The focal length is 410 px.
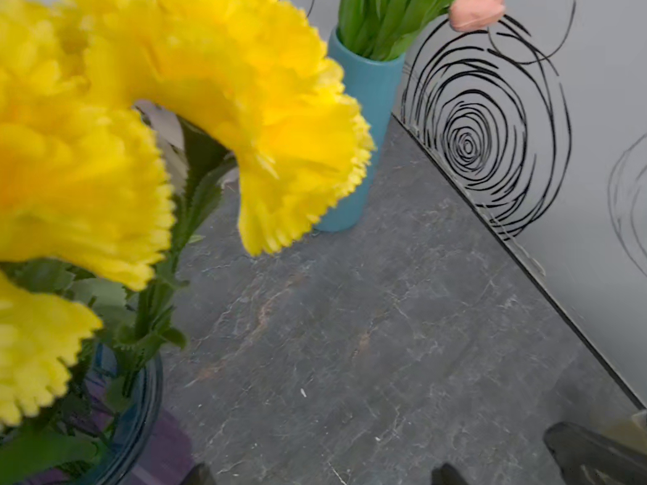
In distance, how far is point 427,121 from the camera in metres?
0.707

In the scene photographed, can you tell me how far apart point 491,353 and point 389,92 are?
0.296 meters

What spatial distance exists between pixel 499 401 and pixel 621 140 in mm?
304

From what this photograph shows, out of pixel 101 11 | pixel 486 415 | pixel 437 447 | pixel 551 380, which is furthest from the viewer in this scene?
pixel 551 380

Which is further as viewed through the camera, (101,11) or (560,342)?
(560,342)

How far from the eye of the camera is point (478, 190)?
0.656m

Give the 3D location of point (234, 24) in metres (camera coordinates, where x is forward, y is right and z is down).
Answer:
(0.082, -0.018, -0.040)

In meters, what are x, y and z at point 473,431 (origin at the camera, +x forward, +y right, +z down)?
(0.420, 0.152, 0.180)

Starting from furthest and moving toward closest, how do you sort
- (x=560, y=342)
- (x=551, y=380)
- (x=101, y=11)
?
(x=560, y=342)
(x=551, y=380)
(x=101, y=11)

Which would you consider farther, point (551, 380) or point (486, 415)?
point (551, 380)

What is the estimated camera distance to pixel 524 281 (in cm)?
54.2

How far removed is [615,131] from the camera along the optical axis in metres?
0.465

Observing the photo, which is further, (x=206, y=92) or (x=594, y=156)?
(x=594, y=156)

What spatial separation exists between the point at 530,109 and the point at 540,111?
0.59 inches

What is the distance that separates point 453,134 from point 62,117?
0.670 m

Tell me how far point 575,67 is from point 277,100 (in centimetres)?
52.8

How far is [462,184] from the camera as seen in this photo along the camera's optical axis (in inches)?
26.94

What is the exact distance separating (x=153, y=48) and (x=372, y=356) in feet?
1.336

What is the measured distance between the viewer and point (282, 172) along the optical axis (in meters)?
0.083

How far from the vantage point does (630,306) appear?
50.6 cm

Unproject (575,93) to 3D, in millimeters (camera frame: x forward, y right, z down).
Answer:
(491, 300, -165)

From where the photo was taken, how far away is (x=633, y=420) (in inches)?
14.67

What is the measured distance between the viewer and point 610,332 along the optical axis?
0.536 meters
